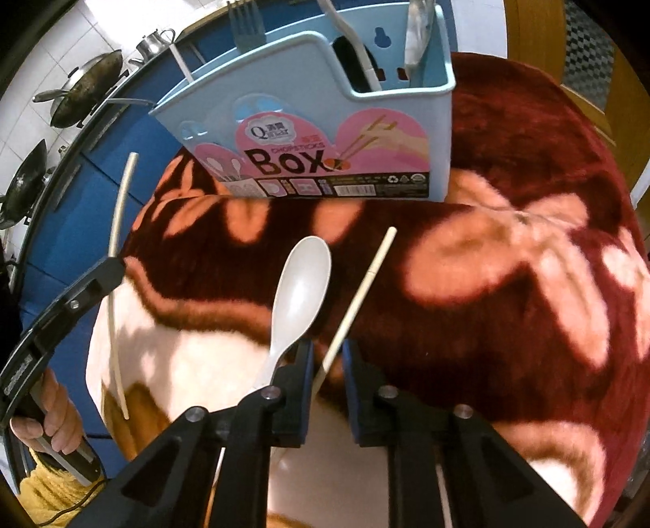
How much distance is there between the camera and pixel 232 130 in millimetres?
119

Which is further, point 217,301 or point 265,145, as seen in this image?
point 217,301

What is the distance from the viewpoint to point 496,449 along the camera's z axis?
4.6 cm

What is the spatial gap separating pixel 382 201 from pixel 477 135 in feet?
0.348

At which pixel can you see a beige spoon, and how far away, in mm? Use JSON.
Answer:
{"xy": [298, 292], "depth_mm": 125}

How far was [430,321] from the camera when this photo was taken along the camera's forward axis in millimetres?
111

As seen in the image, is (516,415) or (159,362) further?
(159,362)

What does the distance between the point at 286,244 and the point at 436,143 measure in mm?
108

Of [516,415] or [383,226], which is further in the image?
[383,226]

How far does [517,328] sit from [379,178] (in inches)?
4.41

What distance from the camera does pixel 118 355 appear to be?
186mm

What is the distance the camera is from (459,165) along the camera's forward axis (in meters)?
0.155

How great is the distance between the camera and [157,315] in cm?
18.1

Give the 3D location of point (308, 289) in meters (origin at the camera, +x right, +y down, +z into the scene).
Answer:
(-0.008, 0.004, 0.123)

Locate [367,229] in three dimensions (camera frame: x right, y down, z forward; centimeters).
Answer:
(2.4, -3.1, 14.2)

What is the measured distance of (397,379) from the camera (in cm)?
10.7

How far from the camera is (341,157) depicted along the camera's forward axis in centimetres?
12.5

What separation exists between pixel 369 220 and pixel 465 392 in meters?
0.108
